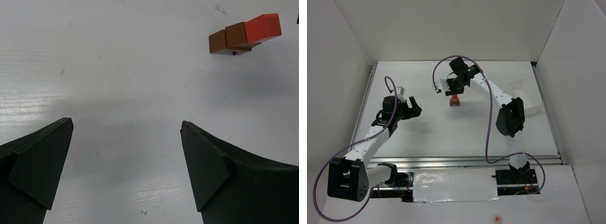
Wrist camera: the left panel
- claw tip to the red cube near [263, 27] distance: 23.3cm
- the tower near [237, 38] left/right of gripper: right
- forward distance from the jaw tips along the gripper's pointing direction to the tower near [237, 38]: 17.2cm
